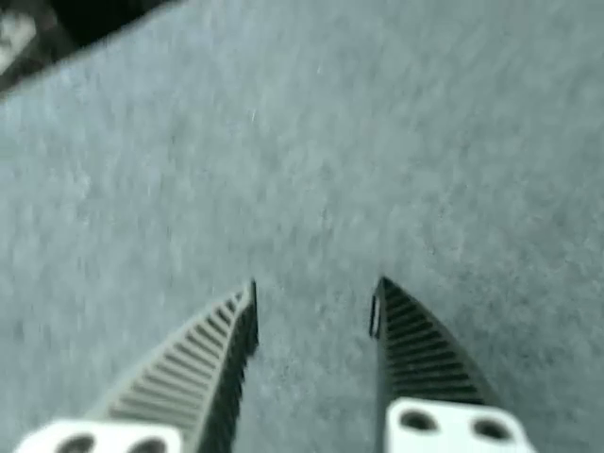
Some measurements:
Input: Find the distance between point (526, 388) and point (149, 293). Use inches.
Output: 9.2
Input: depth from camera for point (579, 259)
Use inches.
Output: 10.7
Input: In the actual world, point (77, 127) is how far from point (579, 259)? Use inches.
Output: 13.5
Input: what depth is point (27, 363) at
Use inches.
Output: 10.2
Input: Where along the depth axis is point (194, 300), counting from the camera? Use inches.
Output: 10.5
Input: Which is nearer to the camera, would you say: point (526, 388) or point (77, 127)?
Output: point (526, 388)
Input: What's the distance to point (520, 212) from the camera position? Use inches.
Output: 10.9
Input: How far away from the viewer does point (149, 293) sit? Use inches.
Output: 10.5
